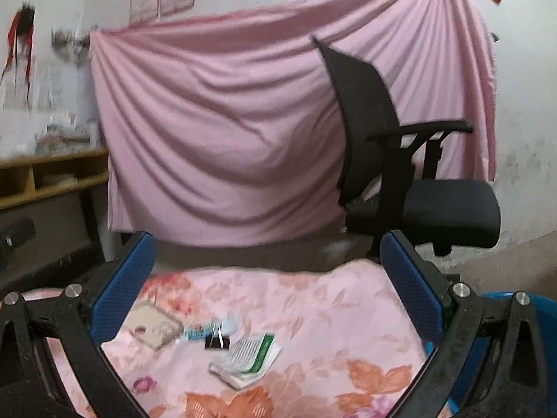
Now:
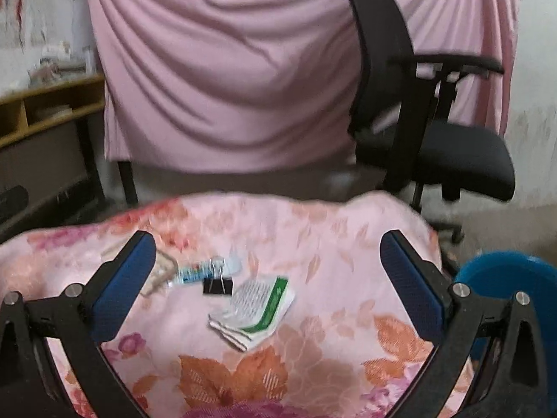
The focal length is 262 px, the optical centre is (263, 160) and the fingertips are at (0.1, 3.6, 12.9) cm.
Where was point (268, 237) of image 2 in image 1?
[259, 303]
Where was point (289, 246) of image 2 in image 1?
[277, 310]
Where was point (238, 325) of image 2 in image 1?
[233, 370]
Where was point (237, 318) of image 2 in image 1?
[233, 365]
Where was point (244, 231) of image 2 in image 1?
[239, 300]
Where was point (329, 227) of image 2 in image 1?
[311, 294]
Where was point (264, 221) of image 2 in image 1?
[256, 291]
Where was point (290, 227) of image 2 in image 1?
[278, 295]
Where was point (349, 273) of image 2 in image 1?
[327, 329]
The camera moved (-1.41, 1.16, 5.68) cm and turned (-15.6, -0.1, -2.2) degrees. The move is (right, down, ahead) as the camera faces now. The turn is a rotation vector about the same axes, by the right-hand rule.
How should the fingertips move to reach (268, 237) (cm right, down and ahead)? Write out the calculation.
Same point in image 1: (259, 303)
Lens distortion: too large to triangulate
Depth: about 25.6 cm
Right of the camera: about 0.5 cm
Down from the camera: about 7.7 cm
From the fingertips = (right, down, depth) - fingertips = (0.5, 7.7, 25.6) - (0.1, 3.6, 12.9) = (0.4, 4.1, 12.7) cm
Between the fingers? no
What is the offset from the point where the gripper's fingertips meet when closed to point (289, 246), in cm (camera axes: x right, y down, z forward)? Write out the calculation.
Same point in image 1: (277, 310)
Lens distortion: too large to triangulate
Depth: about 24.3 cm
Right of the camera: about 2.5 cm
Down from the camera: about 8.3 cm
From the fingertips = (right, down, depth) - fingertips = (2.5, 8.3, 24.3) - (0.1, 3.6, 12.9) = (2.4, 4.7, 11.4) cm
Between the fingers? no
